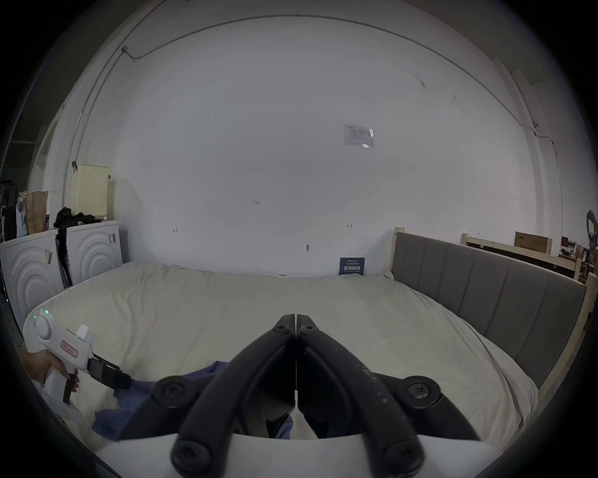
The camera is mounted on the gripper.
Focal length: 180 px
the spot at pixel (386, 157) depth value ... 1.062 meters.
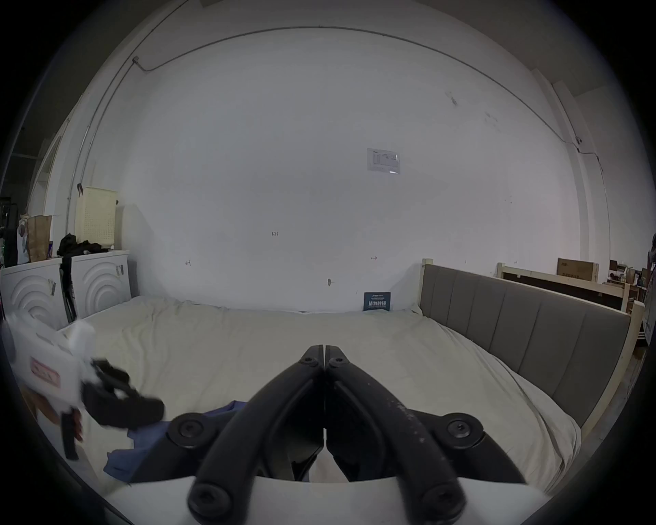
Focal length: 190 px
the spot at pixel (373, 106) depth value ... 1.066 meters.
